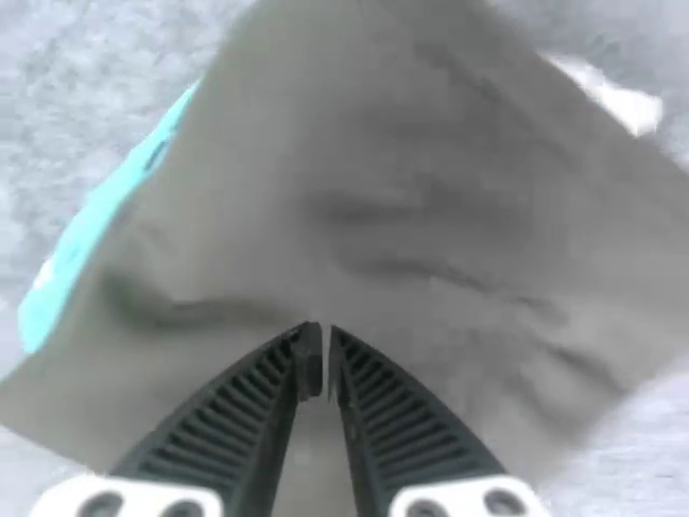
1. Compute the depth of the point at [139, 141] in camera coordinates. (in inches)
7.6
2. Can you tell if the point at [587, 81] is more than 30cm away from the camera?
no
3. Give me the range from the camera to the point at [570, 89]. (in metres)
0.195
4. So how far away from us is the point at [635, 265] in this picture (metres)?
0.211
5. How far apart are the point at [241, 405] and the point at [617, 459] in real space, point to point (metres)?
0.236
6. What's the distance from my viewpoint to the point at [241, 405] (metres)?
0.089
